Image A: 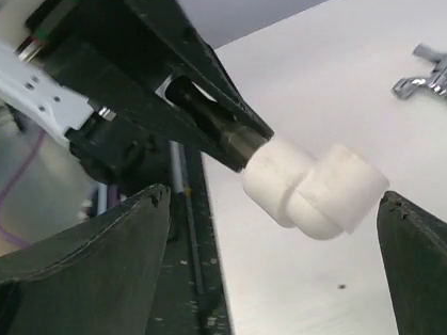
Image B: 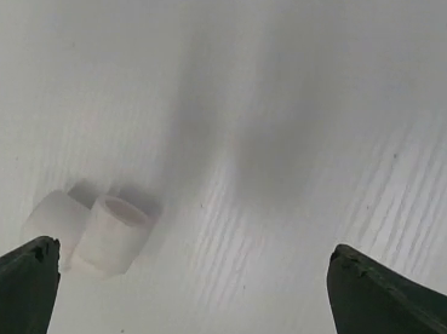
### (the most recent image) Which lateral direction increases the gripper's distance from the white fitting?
Right

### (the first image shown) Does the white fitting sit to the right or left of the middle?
Right

